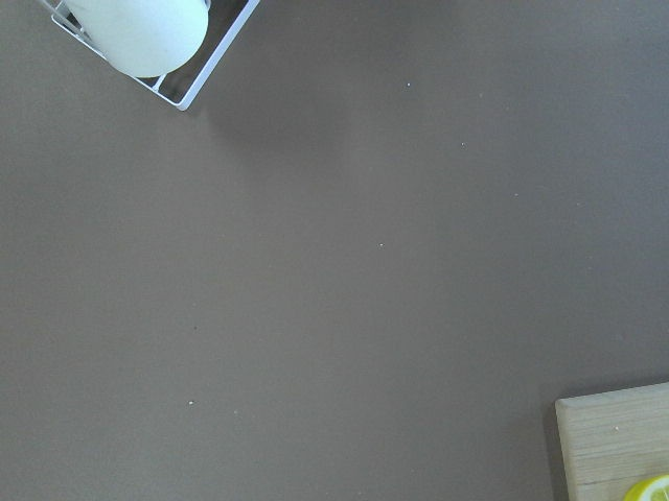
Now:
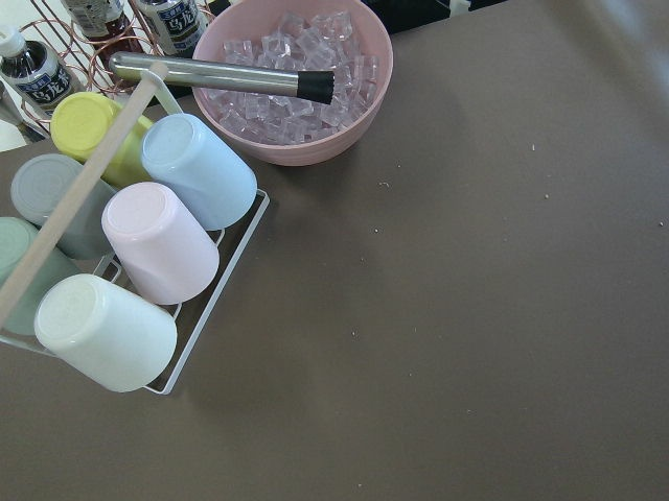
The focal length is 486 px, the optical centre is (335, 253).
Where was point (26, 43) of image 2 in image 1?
out of view
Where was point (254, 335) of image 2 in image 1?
[292, 62]
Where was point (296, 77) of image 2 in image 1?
out of view
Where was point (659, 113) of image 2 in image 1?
out of view
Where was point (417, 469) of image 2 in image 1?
[445, 241]
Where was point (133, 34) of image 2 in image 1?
out of view
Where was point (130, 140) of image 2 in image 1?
out of view
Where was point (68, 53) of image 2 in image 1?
out of view
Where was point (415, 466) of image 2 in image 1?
[443, 237]
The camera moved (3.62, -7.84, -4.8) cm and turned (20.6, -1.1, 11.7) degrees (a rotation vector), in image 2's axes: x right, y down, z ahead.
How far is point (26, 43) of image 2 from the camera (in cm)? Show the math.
In image 1: out of view, so can't triangulate
Depth by eye: about 51.1 cm
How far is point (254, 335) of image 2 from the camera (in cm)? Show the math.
In image 1: (292, 62)
Lens distortion: small
Without the rotation = (292, 62) rotated by (-20.6, 1.1, -11.7) degrees = (286, 255)
Disparity in y = 255 - 335 = -80 px
Pixels from centre = 255 - 253 = 2 px
Depth = (focal length * move down - pixels from centre * move ahead) / disparity = (486 * (-7.84) - 2 * (-4.8)) / (-80) = (-3810.24 - (-9.6)) / (-80) = -3800.64 / (-80) = 47.5 cm
